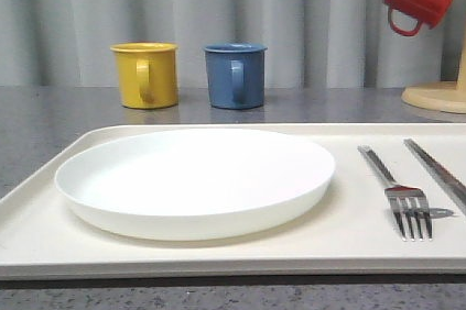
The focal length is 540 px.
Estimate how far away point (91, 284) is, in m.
0.27
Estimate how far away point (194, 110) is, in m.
0.78
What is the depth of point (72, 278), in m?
0.27
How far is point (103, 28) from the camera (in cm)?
74.1
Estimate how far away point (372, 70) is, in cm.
82.2
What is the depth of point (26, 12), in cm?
75.5
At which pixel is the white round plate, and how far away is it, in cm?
(100, 184), 38.7 cm
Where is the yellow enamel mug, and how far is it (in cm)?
(147, 74), 60.4 cm
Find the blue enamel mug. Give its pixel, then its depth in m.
(235, 69), 0.603 m
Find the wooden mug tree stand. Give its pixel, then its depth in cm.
(464, 96), 66.2 cm
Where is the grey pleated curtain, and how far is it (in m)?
(2, 26), 0.742 m
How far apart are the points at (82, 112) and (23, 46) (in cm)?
12.9
